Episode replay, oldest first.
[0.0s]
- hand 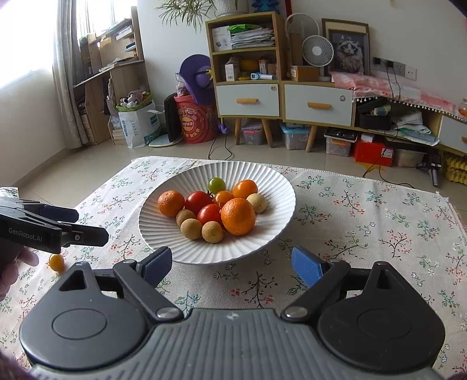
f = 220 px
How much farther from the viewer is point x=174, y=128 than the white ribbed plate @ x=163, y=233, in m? 1.155
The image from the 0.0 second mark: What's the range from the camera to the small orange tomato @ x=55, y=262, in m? 0.241
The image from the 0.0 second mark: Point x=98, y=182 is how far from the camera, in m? 1.226
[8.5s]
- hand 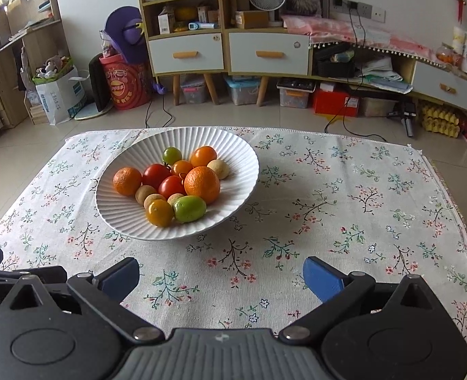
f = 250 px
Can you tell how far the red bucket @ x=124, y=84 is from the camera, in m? 1.231
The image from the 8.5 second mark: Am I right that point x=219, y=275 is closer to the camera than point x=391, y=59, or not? Yes.
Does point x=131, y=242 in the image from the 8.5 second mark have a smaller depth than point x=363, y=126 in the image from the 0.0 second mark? Yes.
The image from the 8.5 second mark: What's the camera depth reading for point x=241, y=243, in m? 0.277
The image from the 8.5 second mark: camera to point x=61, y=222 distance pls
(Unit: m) 0.309
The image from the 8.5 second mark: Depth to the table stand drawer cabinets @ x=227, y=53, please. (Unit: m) 1.040
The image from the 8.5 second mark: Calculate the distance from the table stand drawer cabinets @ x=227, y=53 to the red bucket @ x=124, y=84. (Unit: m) 0.603
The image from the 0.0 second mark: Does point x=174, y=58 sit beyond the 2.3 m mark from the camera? No.
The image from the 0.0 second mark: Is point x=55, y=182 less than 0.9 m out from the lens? No.
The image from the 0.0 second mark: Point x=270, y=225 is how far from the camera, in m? 0.244
